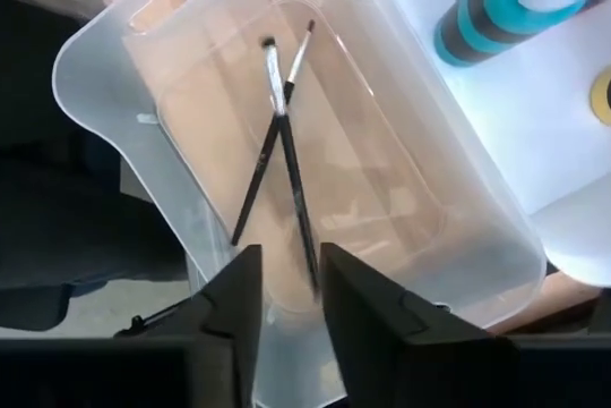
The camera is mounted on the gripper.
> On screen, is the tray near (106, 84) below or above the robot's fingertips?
Above
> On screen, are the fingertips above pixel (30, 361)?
Yes
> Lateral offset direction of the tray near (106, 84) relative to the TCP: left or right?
Left
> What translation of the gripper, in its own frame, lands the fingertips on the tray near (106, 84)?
8.9 cm to the left / 4.7 cm up / 9.9 cm forward
